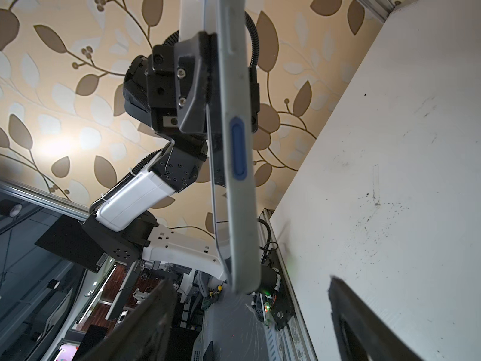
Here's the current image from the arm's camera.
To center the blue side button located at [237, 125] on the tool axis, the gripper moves 0.01 metres to the left and 0.07 metres up.
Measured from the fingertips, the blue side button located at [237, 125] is 0.07 metres away.
